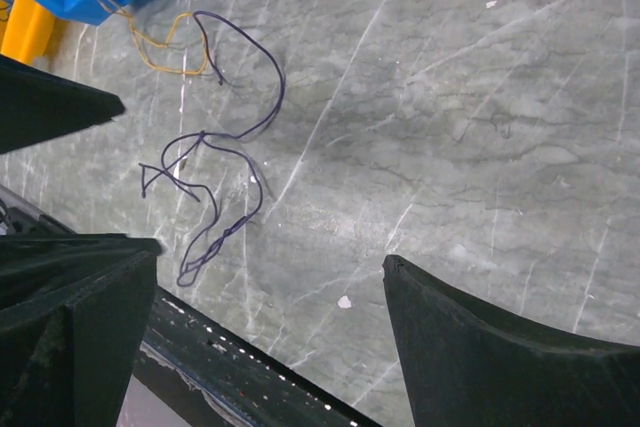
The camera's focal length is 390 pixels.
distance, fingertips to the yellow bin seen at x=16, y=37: 0.402 m
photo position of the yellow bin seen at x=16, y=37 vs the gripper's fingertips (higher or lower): higher
